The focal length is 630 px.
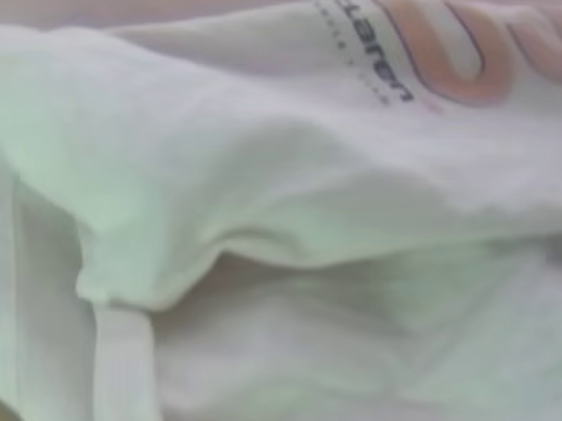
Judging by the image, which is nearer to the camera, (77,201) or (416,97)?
(77,201)

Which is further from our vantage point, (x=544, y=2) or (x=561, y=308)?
(x=544, y=2)

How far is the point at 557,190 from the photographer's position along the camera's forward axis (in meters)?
0.241

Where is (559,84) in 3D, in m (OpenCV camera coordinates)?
(0.137, -0.067, 0.286)

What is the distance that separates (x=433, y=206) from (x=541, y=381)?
7.3cm

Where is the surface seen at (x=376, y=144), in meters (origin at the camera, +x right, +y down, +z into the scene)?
(0.033, -0.023, 0.213)

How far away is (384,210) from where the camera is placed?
0.200 meters

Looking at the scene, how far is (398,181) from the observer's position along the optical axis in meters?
0.205

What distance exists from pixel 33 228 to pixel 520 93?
218 mm

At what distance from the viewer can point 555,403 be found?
0.656 ft

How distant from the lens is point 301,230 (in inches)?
7.64

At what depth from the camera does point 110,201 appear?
18.1 cm

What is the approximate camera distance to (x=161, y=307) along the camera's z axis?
18.3 cm

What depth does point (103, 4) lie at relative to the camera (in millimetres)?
293

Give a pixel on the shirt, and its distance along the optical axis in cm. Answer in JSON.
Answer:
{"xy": [475, 361], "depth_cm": 20.8}

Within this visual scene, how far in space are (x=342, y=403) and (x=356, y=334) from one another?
2.3cm

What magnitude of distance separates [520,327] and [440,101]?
10.4 centimetres

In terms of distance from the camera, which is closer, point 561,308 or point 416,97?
point 561,308
